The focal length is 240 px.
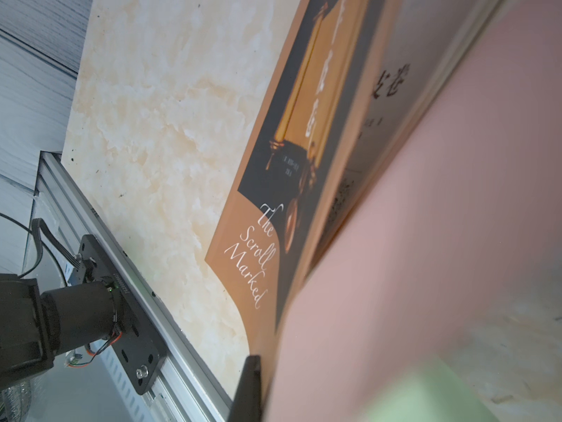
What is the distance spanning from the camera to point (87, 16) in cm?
32.4

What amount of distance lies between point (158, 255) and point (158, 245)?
0.40 inches

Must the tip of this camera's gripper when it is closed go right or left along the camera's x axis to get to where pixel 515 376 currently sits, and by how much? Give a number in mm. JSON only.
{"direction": "right", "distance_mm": 111}

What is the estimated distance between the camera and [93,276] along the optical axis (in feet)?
0.884

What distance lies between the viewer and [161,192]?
0.230m

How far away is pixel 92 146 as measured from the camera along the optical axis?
0.293 metres

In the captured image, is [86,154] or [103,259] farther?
[86,154]

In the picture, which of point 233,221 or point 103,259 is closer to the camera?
point 233,221

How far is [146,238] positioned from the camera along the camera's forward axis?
24.2 cm

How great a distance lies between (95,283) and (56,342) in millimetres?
61

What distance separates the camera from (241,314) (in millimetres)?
184

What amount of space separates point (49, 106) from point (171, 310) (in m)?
0.365

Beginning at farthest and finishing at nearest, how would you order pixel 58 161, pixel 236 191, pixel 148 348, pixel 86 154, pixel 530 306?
pixel 58 161, pixel 86 154, pixel 148 348, pixel 236 191, pixel 530 306

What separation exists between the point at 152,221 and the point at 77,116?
0.211 meters

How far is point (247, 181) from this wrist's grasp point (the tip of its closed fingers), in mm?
119

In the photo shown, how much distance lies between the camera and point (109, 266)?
0.854 ft

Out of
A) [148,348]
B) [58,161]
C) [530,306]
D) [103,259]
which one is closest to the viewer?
[530,306]

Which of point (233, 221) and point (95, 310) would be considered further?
point (95, 310)

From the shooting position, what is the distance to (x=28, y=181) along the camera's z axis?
0.358 meters

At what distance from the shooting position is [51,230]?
34.3 cm

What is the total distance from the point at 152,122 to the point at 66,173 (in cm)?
23.4

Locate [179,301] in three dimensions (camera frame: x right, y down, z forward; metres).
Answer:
(-0.100, 0.083, 0.219)

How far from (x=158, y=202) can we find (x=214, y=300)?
0.111 m

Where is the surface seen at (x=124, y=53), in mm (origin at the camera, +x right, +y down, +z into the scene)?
(-179, -166, 258)

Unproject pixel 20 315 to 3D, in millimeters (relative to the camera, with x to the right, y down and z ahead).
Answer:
(-222, 82, 175)

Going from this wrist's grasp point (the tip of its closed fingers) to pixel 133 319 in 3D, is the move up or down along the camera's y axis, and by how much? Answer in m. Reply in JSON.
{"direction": "down", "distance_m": 0.054}

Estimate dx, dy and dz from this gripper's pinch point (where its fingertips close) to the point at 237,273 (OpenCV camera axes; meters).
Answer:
(-0.031, -0.008, 0.093)
